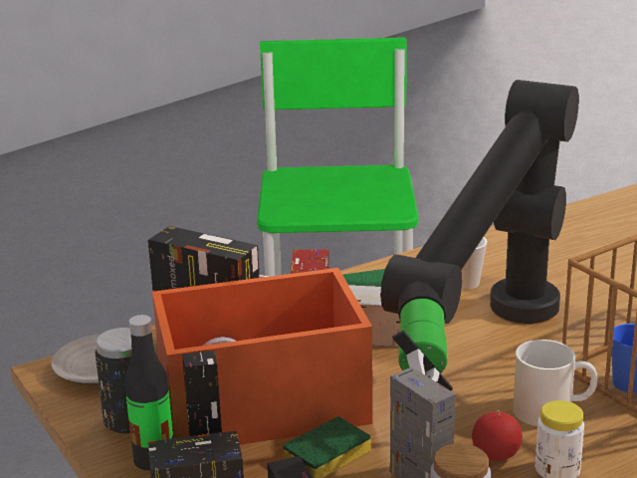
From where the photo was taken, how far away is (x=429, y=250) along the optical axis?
5.989 feet

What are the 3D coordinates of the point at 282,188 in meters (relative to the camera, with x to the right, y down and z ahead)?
(-0.105, -0.145, 3.333)

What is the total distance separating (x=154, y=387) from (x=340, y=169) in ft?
6.268

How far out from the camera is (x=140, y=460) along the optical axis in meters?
1.665

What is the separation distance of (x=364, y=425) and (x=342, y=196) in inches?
61.55

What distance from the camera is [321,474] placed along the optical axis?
1637 millimetres

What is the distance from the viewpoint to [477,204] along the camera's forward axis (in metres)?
1.852

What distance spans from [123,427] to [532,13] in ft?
18.562

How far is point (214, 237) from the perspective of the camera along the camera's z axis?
1.914m

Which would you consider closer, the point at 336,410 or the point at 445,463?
the point at 445,463

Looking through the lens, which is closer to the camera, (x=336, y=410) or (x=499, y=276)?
(x=336, y=410)

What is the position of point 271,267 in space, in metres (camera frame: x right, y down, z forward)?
(-0.130, 0.078, 3.171)

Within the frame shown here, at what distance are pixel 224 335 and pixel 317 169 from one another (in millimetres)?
1652

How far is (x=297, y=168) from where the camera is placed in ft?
11.388

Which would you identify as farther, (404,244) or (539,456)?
(404,244)

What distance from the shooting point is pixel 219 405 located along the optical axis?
1606mm

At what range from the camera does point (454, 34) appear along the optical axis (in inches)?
257.50
